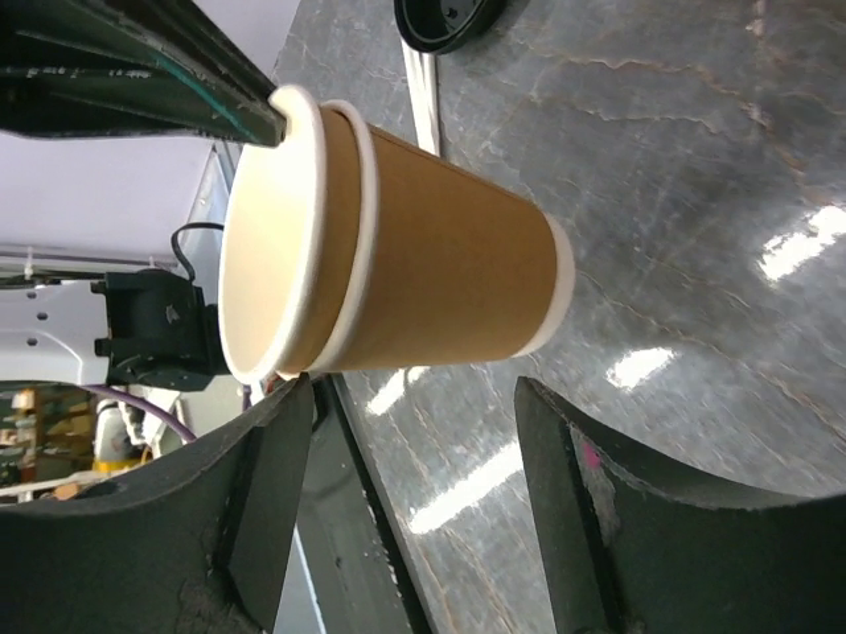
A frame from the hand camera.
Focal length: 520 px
the round black plastic lid at (432, 25) left/right from fingers (centimeters; positive means right) = 1.1
the tan cup at (374, 256) L-R distance from jaws (centimeters; use signs: + is right) = -0.9
end effector approach offset of the tan cup at (374, 256) (centimeters) = 1.4
TCP to the round black plastic lid at (432, 25) along tool axis (centimeters) = 25.1
